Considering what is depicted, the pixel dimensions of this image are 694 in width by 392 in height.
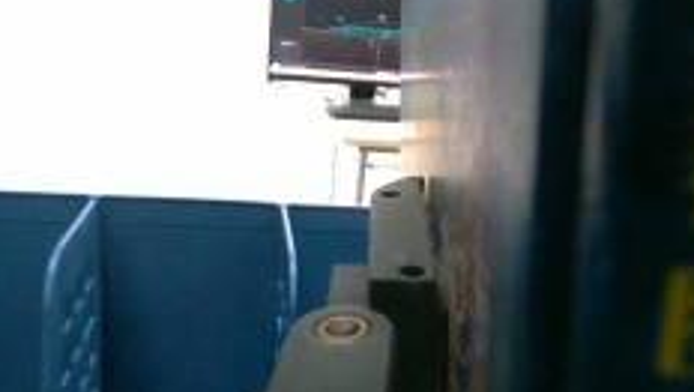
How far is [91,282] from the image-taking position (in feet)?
0.96

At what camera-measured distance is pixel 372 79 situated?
1.83m

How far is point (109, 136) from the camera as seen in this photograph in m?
1.54

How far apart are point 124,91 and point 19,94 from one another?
0.20 meters

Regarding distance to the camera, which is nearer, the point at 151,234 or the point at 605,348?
the point at 605,348

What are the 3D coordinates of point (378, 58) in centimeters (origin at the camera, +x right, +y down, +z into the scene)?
(9.1, -37.4, 181.1)

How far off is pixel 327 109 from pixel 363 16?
0.26 metres

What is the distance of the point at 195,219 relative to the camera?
0.31 meters

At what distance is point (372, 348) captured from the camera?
0.260 ft

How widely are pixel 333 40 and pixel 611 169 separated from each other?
1751 millimetres

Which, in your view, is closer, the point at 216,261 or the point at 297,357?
the point at 297,357

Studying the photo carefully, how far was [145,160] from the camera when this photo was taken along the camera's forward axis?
1.60 metres

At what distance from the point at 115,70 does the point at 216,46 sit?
0.23m

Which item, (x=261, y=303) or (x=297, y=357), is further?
(x=261, y=303)

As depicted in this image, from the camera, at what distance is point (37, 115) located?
1.46 metres

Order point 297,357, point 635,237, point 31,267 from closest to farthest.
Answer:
point 635,237 < point 297,357 < point 31,267

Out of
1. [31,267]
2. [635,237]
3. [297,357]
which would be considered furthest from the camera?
[31,267]

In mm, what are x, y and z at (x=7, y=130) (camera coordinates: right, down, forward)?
(-704, -134, 1444)

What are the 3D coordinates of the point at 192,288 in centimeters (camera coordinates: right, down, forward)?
(-7.3, 4.5, 31.8)

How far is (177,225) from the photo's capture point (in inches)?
12.20

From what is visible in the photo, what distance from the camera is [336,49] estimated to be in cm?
175.6

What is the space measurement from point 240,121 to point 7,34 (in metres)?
0.52

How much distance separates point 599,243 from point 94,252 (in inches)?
11.16
